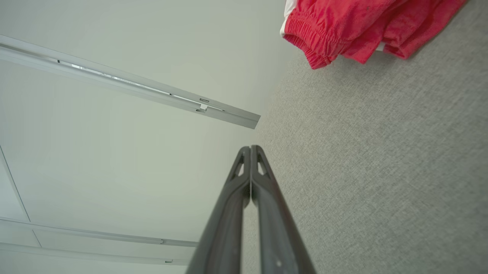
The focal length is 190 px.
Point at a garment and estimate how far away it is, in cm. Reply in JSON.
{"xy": [354, 27], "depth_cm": 13.6}
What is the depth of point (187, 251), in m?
1.249
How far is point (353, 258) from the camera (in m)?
0.147
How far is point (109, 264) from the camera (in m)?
1.138
